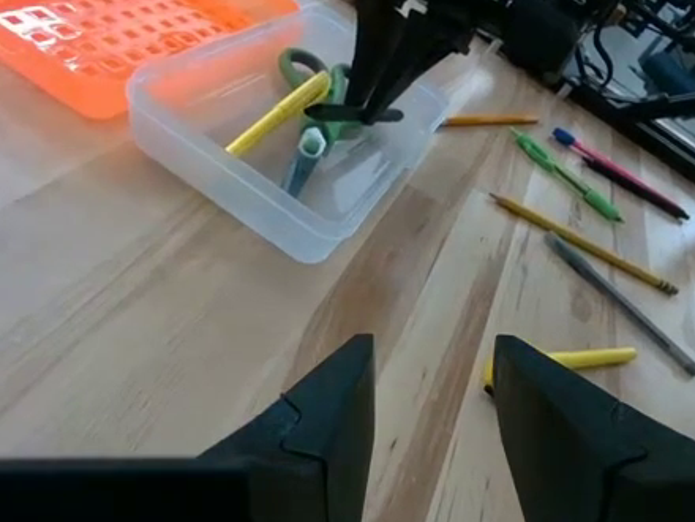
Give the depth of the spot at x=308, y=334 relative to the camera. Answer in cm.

The spot at x=308, y=334 lies at roughly 24.8 centimeters from the camera.

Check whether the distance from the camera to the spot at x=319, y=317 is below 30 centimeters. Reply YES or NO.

YES.

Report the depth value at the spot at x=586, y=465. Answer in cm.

The spot at x=586, y=465 has a depth from the camera of 6.3 centimeters.

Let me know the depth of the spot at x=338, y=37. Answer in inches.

Relative to the camera, the spot at x=338, y=37 sits at a depth of 15.9 inches.

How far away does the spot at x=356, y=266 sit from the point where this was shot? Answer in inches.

From the viewpoint of this photo, the spot at x=356, y=266 is 11.5 inches away.

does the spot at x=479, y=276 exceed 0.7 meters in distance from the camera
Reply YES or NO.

NO.

